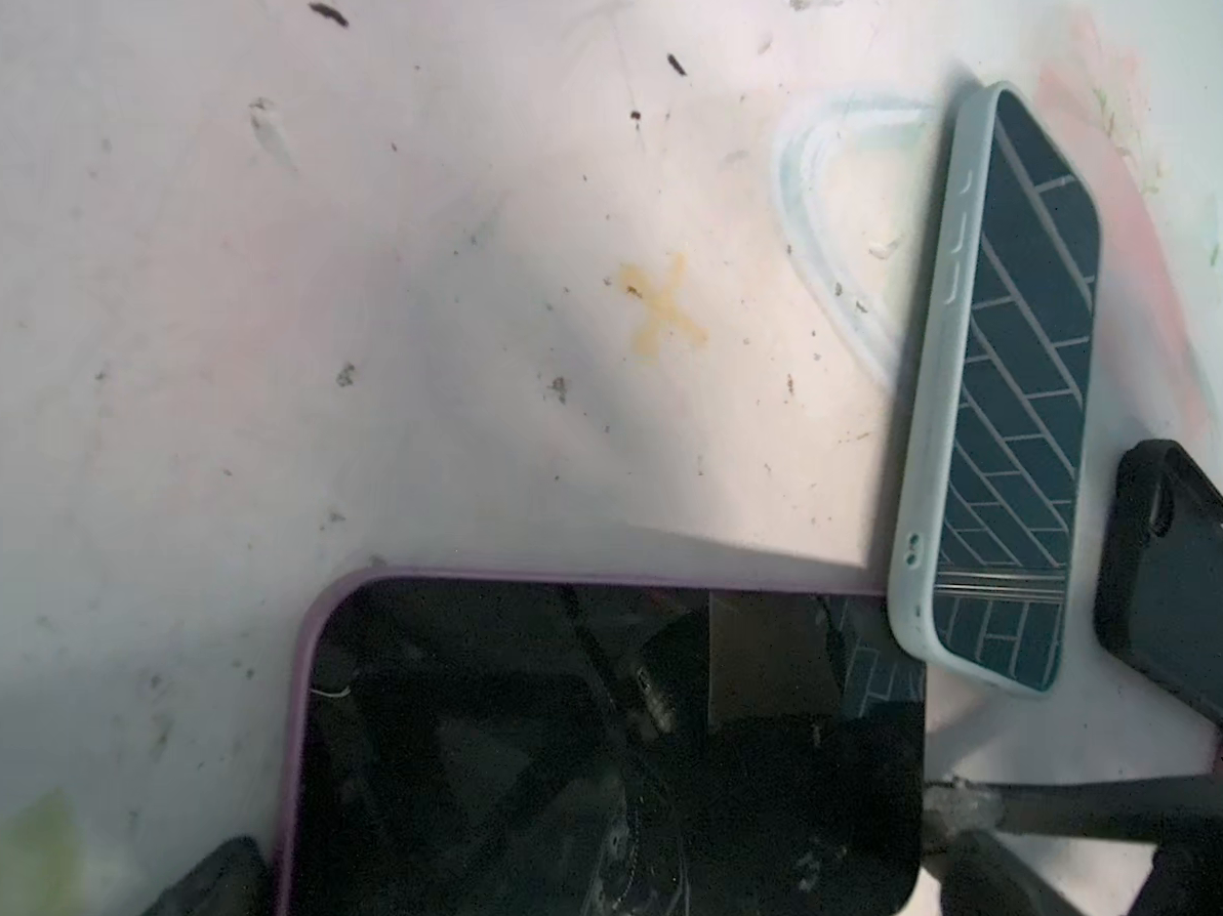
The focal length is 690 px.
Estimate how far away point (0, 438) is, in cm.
8.4
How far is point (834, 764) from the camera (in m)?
0.156
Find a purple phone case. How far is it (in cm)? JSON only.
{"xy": [295, 744], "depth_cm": 9.9}
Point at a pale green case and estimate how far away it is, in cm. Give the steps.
Pixel: (1003, 433)
Edge pixels: (967, 675), (1035, 118)
Size in pixels = √((1035 - 967)² + (675 - 118)²) = 561 px
True size ≈ 15.1 cm
Distance = focal length × true size / size in pixels = 690 × 15.1 / 561 = 18.6 cm
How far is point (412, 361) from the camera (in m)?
0.112
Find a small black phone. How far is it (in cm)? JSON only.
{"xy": [1185, 583], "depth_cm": 26.7}
